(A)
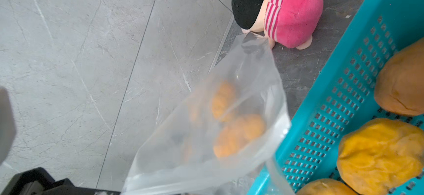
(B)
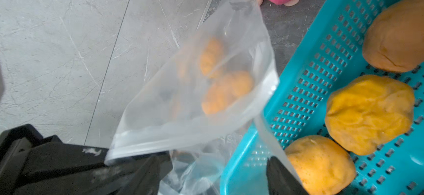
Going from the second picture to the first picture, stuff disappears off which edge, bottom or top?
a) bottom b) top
a)
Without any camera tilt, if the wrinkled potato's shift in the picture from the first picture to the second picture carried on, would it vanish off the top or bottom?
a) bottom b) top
b)
